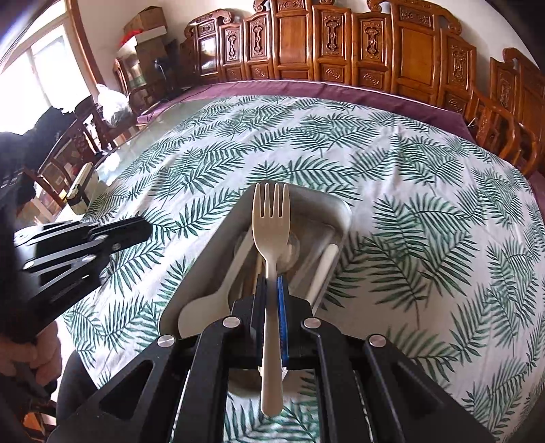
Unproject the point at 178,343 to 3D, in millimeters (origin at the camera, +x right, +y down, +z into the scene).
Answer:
(-36, 45, 68)

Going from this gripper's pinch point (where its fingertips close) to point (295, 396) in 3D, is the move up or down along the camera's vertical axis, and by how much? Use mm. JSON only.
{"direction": "down", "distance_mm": 122}

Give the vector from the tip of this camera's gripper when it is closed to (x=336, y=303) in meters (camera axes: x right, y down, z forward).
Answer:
(0.067, 0.041, 0.074)

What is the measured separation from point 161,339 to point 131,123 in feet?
6.21

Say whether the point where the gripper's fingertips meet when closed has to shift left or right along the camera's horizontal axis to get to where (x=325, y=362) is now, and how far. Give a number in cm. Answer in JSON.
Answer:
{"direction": "right", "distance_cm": 1.7}

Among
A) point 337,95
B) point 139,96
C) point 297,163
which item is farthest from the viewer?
point 139,96

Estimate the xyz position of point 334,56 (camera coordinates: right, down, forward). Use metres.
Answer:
(0.346, -0.951, 0.820)

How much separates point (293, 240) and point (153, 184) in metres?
0.32

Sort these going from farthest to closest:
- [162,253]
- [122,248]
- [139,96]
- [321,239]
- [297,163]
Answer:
1. [139,96]
2. [297,163]
3. [162,253]
4. [321,239]
5. [122,248]

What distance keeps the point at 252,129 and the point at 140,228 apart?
0.38 meters

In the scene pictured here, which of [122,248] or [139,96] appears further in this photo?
[139,96]

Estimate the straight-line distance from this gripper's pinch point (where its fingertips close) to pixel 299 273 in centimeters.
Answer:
10.2

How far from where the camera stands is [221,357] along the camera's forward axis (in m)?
0.06

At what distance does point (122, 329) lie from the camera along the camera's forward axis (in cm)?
21.2

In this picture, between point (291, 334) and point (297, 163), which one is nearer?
point (291, 334)

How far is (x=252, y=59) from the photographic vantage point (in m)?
1.05

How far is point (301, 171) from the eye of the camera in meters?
0.33

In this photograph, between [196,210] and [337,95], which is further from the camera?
[337,95]

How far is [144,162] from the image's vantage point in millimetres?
463

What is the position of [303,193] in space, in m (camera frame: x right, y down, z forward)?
(0.036, -0.042, 0.232)

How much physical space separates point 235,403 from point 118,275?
0.840ft

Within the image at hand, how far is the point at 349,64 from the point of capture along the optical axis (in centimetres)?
81.3

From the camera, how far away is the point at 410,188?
274 mm

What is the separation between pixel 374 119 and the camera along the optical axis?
412mm

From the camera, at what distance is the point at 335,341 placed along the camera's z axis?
0.07 meters

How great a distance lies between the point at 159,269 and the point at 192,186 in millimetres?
162

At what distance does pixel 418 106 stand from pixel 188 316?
3.717 ft
